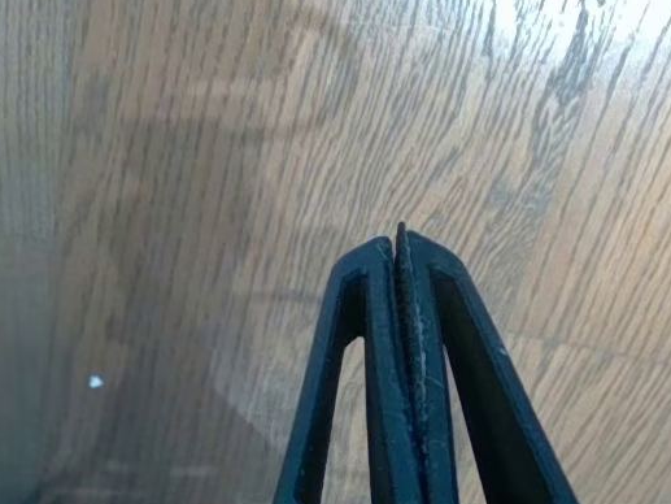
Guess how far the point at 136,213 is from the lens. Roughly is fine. 45 cm.
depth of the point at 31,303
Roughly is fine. 47 cm.
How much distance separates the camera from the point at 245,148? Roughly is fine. 44 cm.
